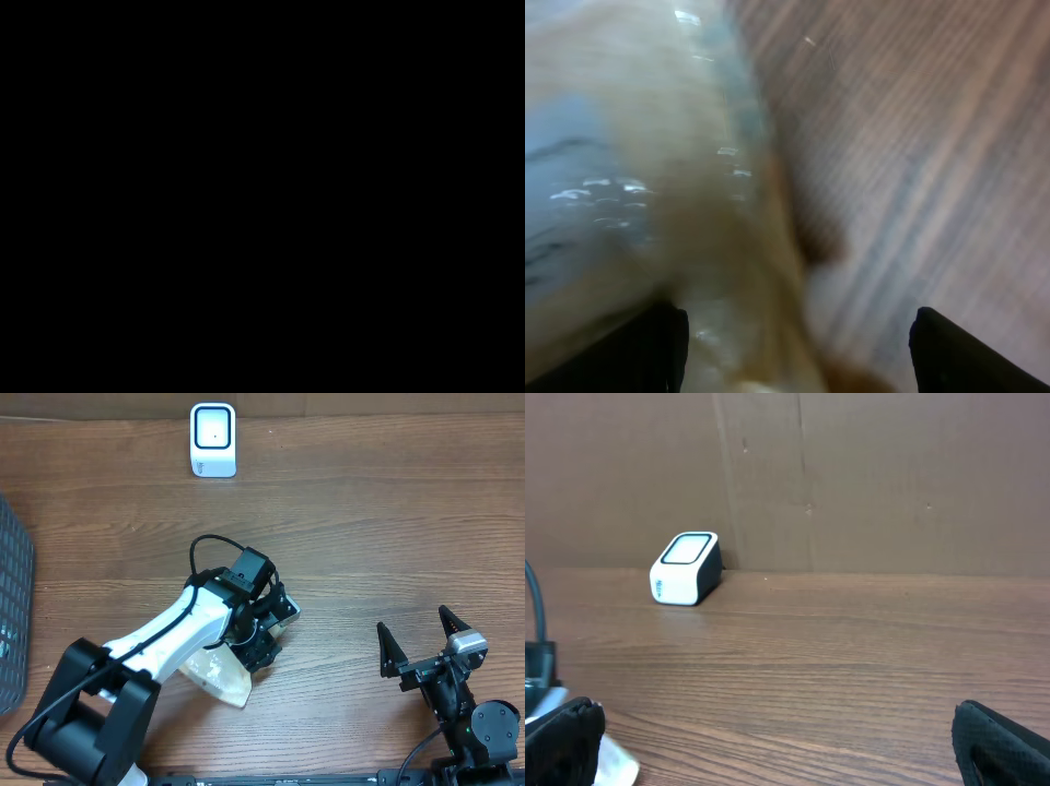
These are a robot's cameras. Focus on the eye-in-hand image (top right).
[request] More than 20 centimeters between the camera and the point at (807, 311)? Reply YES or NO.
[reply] NO
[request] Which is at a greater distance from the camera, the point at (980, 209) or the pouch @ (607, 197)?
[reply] Looks like the point at (980, 209).
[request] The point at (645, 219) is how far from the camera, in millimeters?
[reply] Somewhere near 99 millimeters.
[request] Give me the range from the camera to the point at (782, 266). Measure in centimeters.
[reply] Maybe 11.1 centimeters.
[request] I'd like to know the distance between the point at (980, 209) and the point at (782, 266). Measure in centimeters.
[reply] I'd say 7.0 centimeters.
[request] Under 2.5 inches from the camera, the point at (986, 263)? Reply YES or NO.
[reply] NO
